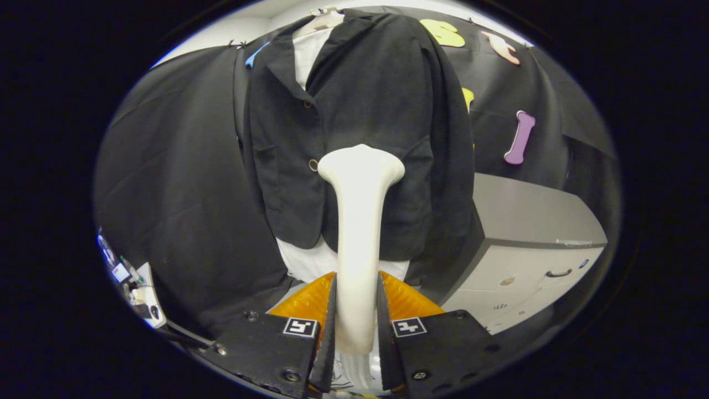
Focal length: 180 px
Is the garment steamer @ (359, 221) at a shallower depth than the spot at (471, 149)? Yes
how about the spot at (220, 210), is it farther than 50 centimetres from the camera Yes
